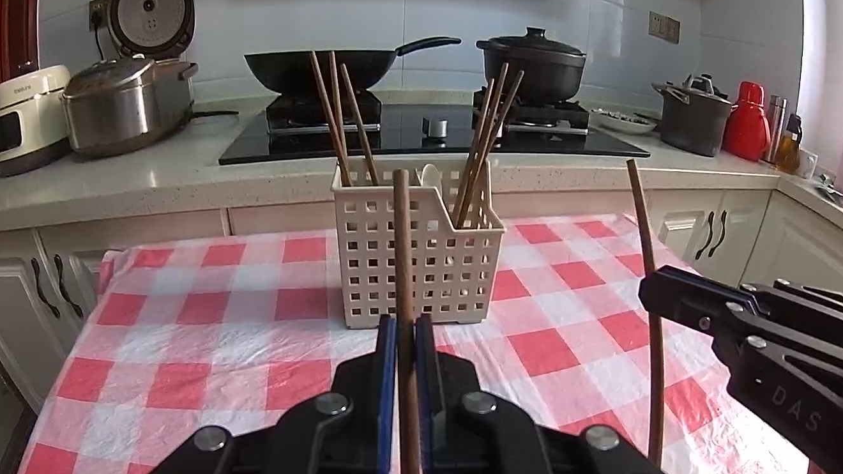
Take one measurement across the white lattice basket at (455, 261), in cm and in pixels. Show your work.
Physical size ≈ 14.2 cm
Opposite edges: (339, 244), (502, 235)
Size in the image = sqrt((502 - 339)^2 + (244 - 235)^2) = 163 px
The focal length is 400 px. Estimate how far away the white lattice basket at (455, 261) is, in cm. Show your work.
Distance from the camera = focal length * physical size / size in the image = 400 * 14.2 / 163 = 34.8 cm
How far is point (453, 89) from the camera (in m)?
1.089
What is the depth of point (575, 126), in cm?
79.4
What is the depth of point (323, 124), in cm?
70.0
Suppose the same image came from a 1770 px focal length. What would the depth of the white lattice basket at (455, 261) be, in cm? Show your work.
Distance from the camera = focal length * physical size / size in the image = 1770 * 14.2 / 163 = 154.2 cm
